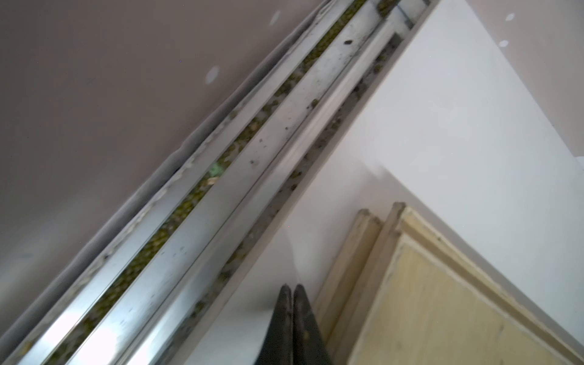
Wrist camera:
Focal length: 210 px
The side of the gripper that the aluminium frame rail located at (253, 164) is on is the left.
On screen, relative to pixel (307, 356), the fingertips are higher.
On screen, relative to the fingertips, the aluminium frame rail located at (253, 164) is higher.
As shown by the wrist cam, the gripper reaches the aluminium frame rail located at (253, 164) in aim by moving up.
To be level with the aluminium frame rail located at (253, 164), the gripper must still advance 2.8 inches.
